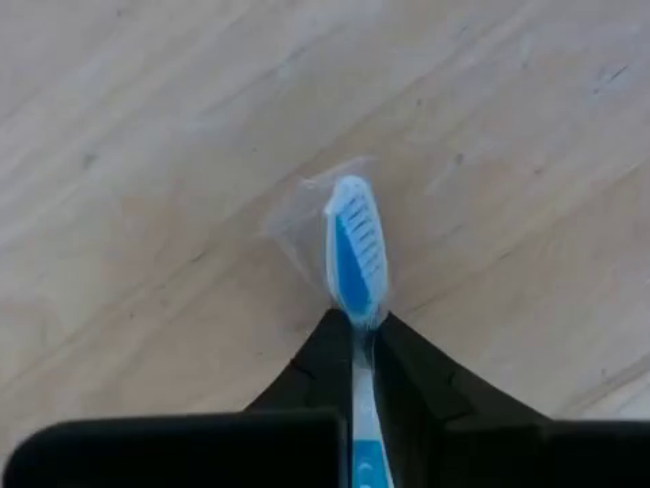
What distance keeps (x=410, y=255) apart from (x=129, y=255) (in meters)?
0.07

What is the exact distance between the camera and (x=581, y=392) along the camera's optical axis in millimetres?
115

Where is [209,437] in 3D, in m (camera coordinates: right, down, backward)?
(-0.009, 0.016, -0.035)

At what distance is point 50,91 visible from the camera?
9.2 centimetres

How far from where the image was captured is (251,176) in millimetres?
98

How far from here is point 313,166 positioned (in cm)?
9.8

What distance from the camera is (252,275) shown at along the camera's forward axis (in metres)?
0.10

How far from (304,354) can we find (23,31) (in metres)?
0.09

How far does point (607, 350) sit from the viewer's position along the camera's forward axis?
0.11 metres

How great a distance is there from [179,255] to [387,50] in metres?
0.07

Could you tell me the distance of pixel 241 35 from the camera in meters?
0.09

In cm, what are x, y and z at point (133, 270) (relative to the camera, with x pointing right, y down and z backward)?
(-4.5, 0.6, -10.2)

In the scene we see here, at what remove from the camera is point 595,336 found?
0.11m

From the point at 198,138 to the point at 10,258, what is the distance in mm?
52

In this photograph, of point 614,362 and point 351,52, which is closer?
point 351,52

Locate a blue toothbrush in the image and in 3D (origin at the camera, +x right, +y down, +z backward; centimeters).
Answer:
(355,258), at (0.7, 0.3, -9.6)

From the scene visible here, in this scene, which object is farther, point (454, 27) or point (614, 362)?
point (614, 362)
